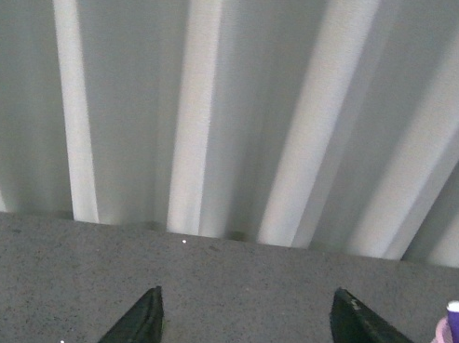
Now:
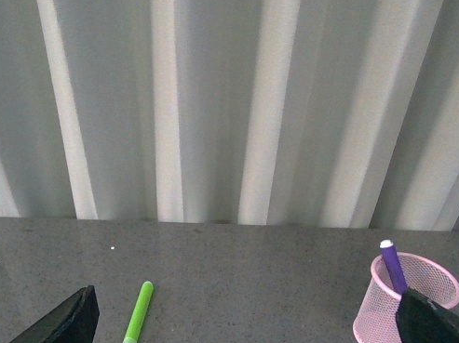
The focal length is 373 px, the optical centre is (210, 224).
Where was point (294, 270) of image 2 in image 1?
[325, 310]
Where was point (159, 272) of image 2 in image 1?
[170, 301]
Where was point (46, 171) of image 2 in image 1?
[41, 162]
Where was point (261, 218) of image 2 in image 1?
[285, 239]
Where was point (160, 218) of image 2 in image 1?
[170, 228]
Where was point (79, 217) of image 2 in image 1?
[77, 218]
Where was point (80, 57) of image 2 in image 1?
[97, 31]
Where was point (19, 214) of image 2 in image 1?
[5, 208]
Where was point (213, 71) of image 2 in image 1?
[256, 66]
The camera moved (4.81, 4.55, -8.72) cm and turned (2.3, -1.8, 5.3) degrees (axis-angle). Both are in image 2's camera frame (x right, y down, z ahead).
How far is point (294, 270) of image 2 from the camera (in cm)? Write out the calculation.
Same point in image 1: (325, 310)
Lens distortion: small
Corrected for the turn = (325, 310) rotated by (-2.3, 1.8, -5.3) degrees = (347, 315)
Shift in x = 347 - 294 = 53 px
Pixels from centre = 347 - 210 = 137 px
Depth = (focal length * move right - pixels from centre * move ahead) / shift = (373 * 4.81 - 137 * (-8.72)) / 53 = (1794.13 - (-1194.64)) / 53 = 2988.77 / 53 = 56.4 cm
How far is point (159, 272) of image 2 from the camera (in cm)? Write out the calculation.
Same point in image 1: (170, 301)
Lens distortion: small
Corrected for the turn = (170, 301) rotated by (-2.3, 1.8, -5.3) degrees = (190, 319)
Shift in y = 319 - 272 = 47 px
Pixels from centre = 319 - 224 = 95 px
Depth = (focal length * move down - pixels from centre * move ahead) / shift = (373 * 4.55 - 95 * (-8.72)) / 47 = (1697.15 - (-828.4)) / 47 = 2525.55 / 47 = 53.7 cm
